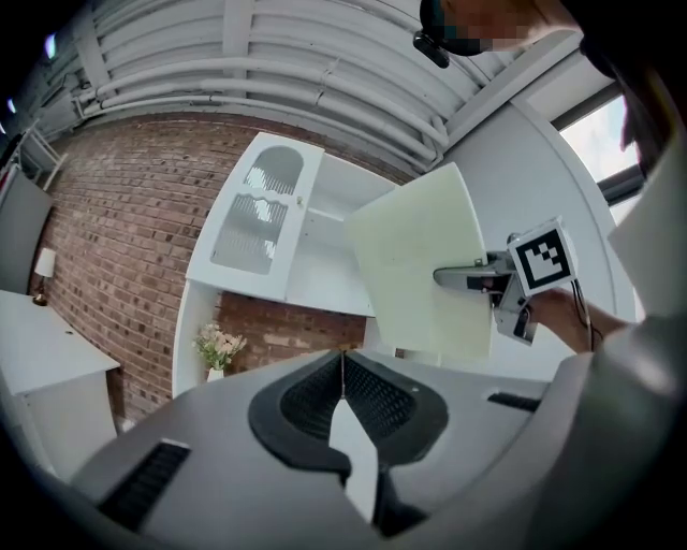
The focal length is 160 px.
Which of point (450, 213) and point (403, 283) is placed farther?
point (403, 283)

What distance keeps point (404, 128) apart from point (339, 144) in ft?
2.04

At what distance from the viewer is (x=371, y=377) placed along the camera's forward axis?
0.08m

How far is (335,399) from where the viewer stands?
3.70 inches

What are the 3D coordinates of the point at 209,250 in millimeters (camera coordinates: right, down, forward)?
(-384, -64, 390)

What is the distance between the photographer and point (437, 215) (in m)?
0.21

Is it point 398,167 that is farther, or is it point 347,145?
point 398,167

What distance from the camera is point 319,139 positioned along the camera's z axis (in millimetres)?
1055

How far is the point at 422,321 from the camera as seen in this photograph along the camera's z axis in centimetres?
27.5

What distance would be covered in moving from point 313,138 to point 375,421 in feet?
4.96

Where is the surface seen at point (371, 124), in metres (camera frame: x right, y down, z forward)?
(0.211, -1.071, 0.912)

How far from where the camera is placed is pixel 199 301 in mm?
426

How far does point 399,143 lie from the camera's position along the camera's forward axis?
3.380 feet

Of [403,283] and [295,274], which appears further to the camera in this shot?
[295,274]

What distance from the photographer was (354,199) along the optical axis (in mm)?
884

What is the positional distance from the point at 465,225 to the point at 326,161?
69.3cm

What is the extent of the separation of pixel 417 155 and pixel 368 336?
1469 mm
